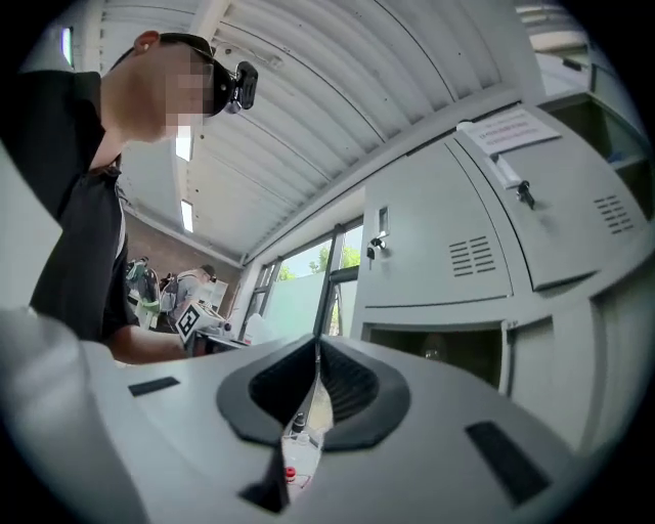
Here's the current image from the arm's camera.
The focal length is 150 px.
Input: Check the photo: how much farther is the spot at pixel column 326, row 295 than the spot at pixel column 420, row 189, in m? Tell me briefly.
Output: 1.173 m more distance.
Input: How much distance separates the camera from the spot at pixel column 399, row 158, in m? Answer in a sentence.
Output: I'd estimate 1.100 m.
Input: Can you see whether the spot at pixel column 246, row 160 or the spot at pixel column 453, row 186 is farther from the camera? Tell me briefly.
Output: The spot at pixel column 246, row 160.
Input: Let me know the depth of the spot at pixel column 374, row 275. Report lengths in m. Answer in a sentence.
Output: I'd estimate 0.334 m.
Input: How much distance separates the camera from the spot at pixel column 313, row 288, in m? Tell me briefly.
Output: 1.866 m from the camera.
